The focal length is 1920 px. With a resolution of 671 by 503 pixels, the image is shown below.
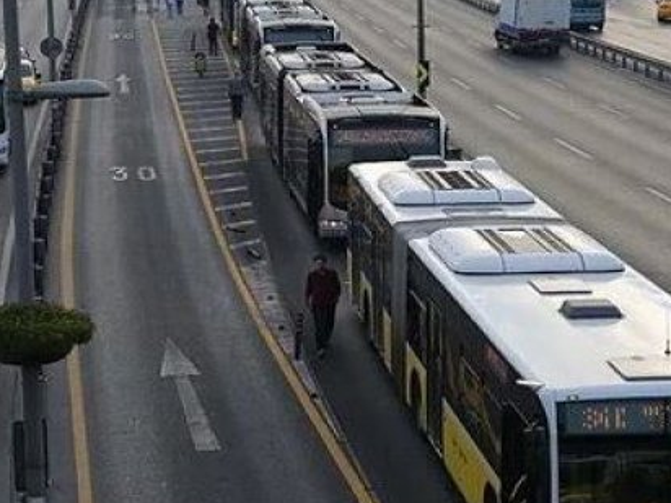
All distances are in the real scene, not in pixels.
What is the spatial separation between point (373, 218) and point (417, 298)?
4.52m

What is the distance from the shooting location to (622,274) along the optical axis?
69.7ft

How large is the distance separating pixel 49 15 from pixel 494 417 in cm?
5205

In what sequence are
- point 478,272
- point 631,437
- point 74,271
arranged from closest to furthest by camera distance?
point 631,437 < point 478,272 < point 74,271

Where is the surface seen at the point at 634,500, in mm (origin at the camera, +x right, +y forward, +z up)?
(2503, 16091, -2088)

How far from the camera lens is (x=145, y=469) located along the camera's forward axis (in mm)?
23113

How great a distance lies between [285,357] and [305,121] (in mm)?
11118

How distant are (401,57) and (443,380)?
178 feet

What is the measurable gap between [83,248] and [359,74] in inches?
356

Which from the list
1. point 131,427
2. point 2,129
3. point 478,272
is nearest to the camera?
point 478,272

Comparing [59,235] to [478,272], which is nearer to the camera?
[478,272]

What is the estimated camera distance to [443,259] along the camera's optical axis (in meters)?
22.4

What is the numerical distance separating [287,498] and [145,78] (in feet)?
162

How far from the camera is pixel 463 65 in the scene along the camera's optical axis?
242ft

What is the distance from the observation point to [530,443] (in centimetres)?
1628

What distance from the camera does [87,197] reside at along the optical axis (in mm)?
44412

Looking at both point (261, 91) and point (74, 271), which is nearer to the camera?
point (74, 271)

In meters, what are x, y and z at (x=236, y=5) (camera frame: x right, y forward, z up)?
(-3.91, 76.07, 9.75)

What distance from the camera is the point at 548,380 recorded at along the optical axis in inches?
649

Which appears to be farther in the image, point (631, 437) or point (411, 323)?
point (411, 323)

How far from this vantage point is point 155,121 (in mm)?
58020

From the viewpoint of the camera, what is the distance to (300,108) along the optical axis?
4047cm

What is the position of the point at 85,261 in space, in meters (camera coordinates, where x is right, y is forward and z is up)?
(-4.83, 36.97, -0.19)
